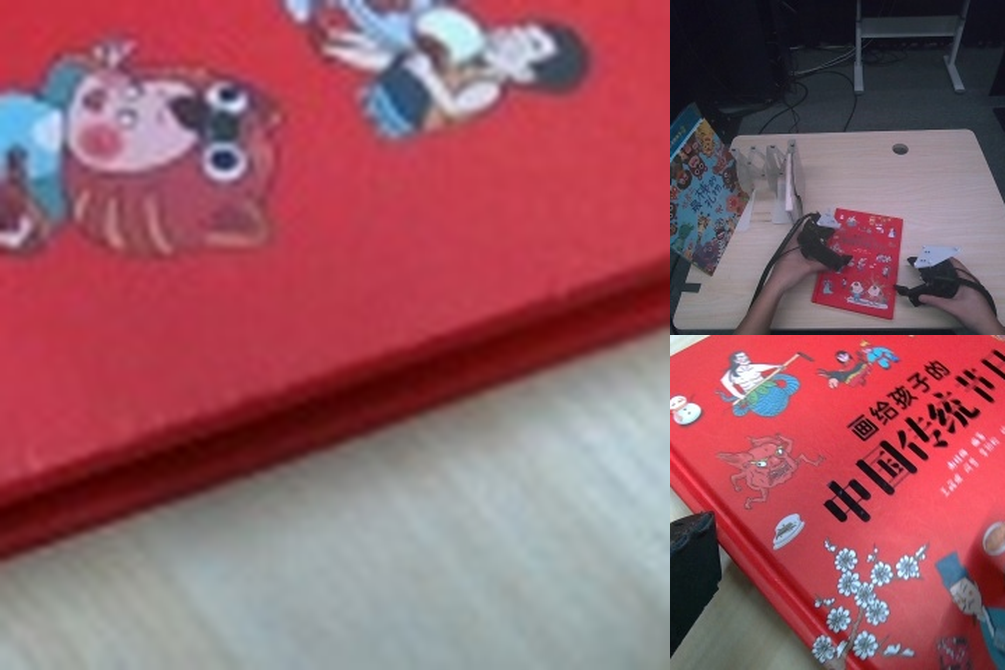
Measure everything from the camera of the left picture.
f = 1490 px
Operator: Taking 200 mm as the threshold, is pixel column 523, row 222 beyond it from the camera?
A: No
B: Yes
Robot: A
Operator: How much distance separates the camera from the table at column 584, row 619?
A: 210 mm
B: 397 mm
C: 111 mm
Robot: C
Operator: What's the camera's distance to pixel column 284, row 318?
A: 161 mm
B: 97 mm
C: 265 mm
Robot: B
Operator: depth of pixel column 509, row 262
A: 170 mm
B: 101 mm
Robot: B
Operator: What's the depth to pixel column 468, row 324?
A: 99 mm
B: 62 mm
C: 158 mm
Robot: A
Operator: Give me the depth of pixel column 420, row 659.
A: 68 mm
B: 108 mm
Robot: B
